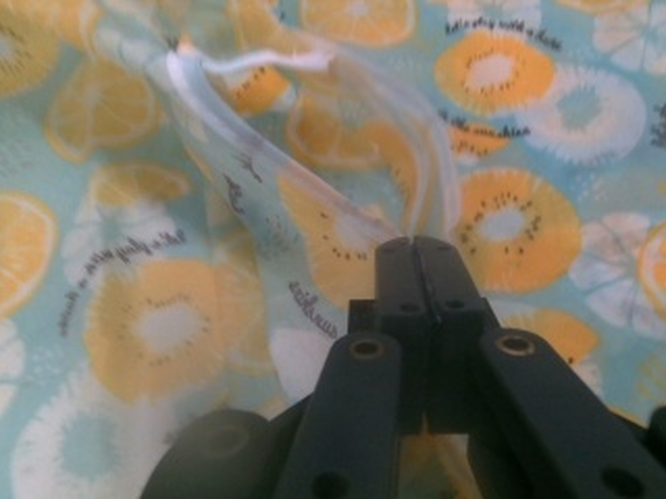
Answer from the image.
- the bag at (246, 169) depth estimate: 147 mm
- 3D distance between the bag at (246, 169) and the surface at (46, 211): 71 mm
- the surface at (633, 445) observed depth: 48 mm
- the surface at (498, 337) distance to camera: 71 mm
